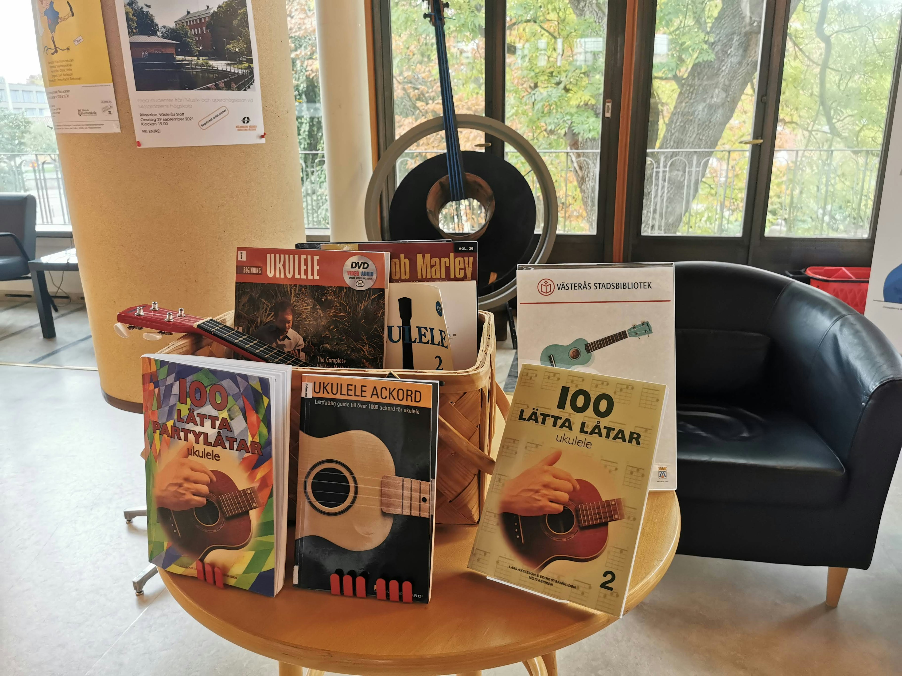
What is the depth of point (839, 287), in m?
3.518
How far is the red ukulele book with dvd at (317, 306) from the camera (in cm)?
89.1
